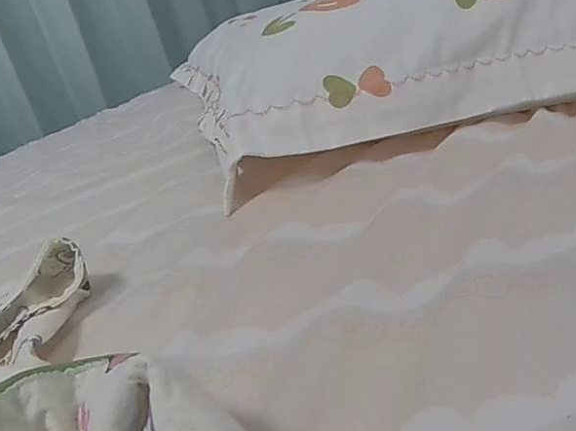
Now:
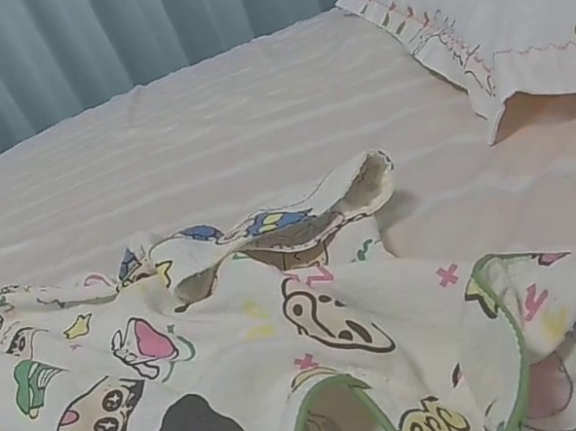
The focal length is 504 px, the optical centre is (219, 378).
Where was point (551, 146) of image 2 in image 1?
[284, 211]
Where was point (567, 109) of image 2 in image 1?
[322, 168]
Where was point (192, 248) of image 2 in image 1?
out of view
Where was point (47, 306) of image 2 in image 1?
out of view
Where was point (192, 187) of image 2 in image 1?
out of view
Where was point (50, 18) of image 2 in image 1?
out of view
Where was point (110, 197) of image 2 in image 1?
out of view
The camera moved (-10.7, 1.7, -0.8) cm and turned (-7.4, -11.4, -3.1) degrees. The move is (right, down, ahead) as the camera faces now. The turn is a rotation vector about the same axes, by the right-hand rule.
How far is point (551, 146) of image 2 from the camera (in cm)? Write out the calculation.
Match in image 1: (284, 211)
Lens distortion: too large to triangulate
Depth ≈ 25.6 cm
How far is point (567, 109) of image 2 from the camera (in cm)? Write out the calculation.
Match in image 1: (322, 168)
Lens distortion: too large to triangulate
Depth ≈ 27.6 cm
